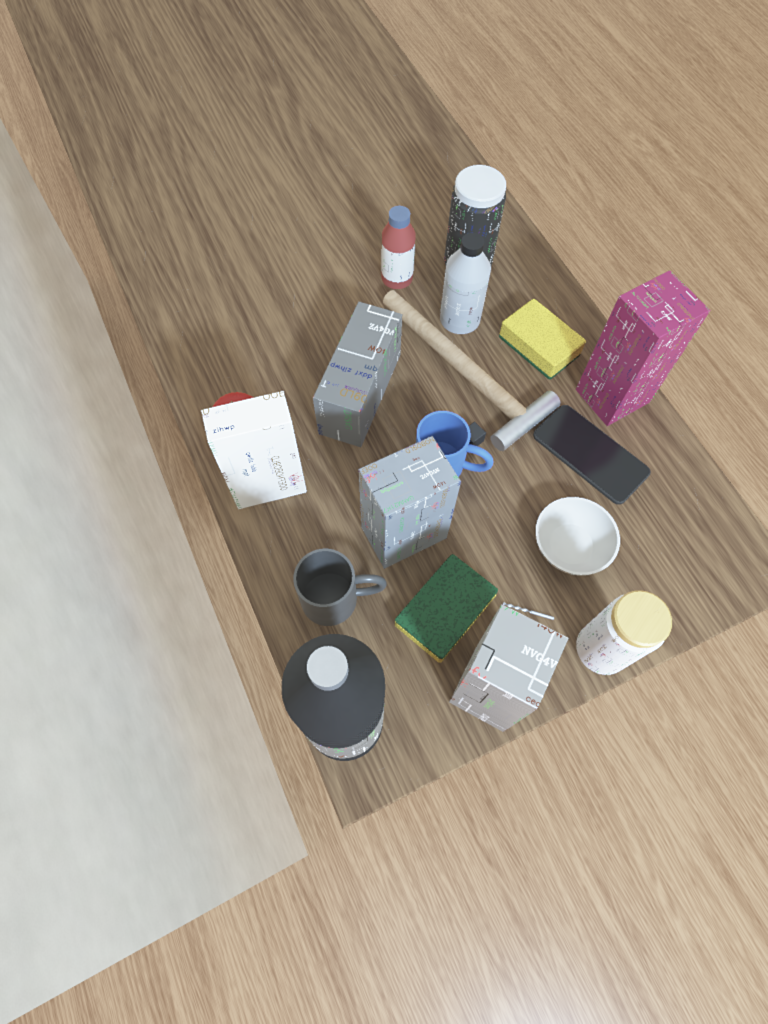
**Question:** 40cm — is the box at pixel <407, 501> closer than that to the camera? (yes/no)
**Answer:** no

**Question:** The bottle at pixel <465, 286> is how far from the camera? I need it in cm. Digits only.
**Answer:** 92.6

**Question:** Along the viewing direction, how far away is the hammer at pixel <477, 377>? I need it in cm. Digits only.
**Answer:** 95.6

